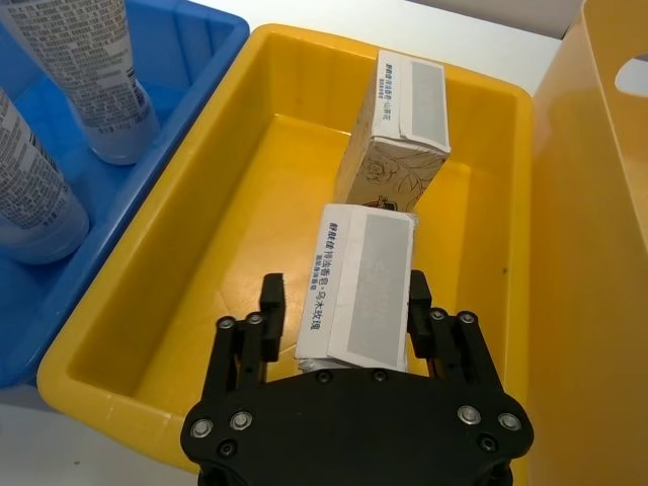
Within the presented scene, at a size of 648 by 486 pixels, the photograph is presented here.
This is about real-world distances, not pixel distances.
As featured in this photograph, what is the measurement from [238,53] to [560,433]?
0.850 feet

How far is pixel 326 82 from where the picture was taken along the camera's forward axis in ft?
0.880

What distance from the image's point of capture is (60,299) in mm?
153

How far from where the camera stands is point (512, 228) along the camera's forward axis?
19.6 centimetres

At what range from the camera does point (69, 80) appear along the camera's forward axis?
0.667 ft

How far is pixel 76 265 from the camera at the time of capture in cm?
16.1

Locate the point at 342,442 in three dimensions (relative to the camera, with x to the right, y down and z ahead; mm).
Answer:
(4, 51, 100)

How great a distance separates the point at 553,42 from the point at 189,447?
462mm

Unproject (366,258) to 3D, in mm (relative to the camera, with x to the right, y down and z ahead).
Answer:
(15, 6, 149)

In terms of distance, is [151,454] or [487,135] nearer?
[151,454]

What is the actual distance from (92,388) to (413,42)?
373mm

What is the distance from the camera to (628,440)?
0.431ft

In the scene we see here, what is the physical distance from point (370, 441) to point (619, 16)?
0.278 metres

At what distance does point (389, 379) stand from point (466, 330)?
0.043m

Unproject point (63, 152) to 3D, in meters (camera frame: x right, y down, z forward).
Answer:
(-0.180, -0.061, 0.269)

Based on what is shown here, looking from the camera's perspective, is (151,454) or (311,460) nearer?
(311,460)

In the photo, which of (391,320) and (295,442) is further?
(391,320)

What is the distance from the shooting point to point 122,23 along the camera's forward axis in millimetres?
202

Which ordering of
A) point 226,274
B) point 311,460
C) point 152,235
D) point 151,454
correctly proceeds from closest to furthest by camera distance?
point 311,460, point 151,454, point 152,235, point 226,274

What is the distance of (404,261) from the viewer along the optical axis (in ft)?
0.490

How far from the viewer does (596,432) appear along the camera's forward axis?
5.75 inches

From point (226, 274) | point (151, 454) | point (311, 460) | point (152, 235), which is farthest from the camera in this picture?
point (226, 274)

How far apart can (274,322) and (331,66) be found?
0.595ft
